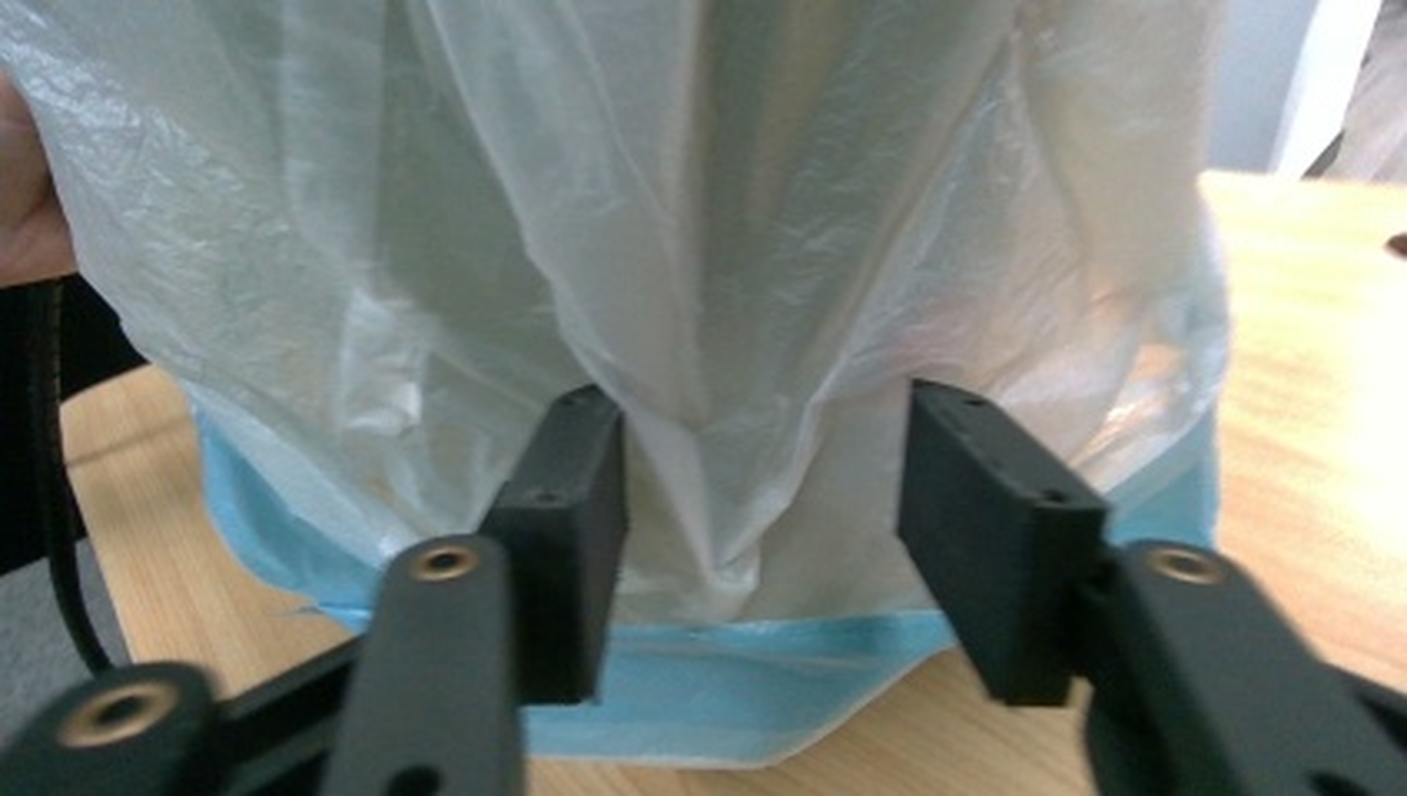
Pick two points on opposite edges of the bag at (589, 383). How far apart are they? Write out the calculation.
Real size ~ 16.3 cm
Endpoints: (184, 383), (1219, 383)
Apparent size = 1219 - 184 = 1035 px
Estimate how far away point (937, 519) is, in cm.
8.8
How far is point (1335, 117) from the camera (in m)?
1.796
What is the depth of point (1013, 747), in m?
0.177
